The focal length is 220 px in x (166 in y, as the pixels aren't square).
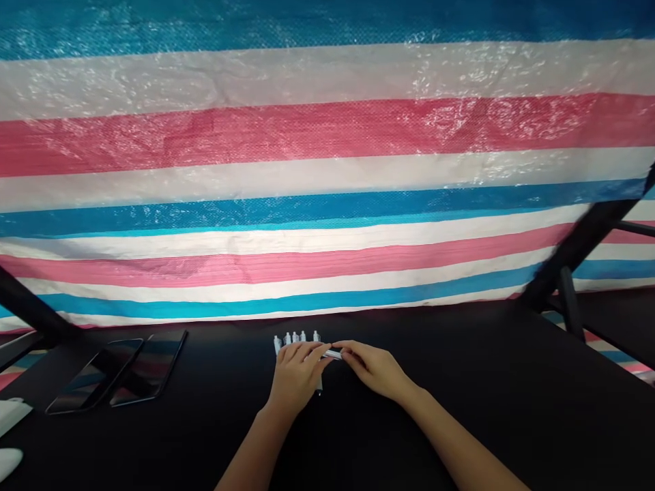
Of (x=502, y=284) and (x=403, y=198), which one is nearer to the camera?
(x=403, y=198)

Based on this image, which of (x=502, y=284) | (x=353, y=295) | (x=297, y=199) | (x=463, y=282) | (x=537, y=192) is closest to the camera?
(x=297, y=199)

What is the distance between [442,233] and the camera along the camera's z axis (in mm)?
372

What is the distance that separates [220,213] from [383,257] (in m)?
0.283

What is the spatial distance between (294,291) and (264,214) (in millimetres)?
204

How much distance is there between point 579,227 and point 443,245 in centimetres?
33.2

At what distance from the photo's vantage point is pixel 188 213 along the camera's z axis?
29.8 centimetres

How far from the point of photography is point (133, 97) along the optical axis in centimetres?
21.8

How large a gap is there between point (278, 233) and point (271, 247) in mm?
38

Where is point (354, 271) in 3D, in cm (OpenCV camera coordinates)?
(5.0, 6.3, 39.8)

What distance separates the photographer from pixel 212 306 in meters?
0.433

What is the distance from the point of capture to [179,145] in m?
0.250

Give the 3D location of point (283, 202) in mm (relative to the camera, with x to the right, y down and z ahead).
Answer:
(-62, -79, 296)

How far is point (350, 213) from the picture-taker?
1.048ft

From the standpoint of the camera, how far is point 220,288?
0.386 metres

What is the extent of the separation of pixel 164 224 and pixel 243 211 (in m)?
0.124

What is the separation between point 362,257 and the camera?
0.381 meters

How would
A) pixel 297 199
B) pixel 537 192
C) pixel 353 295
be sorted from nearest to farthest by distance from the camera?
pixel 297 199 < pixel 537 192 < pixel 353 295

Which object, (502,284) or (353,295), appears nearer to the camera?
(353,295)

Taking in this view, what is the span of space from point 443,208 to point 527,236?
0.854ft

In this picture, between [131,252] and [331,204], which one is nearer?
[331,204]

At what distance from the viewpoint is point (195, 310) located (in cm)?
44.2

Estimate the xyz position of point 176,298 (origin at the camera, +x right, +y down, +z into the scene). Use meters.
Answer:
(-0.285, 0.131, 0.393)
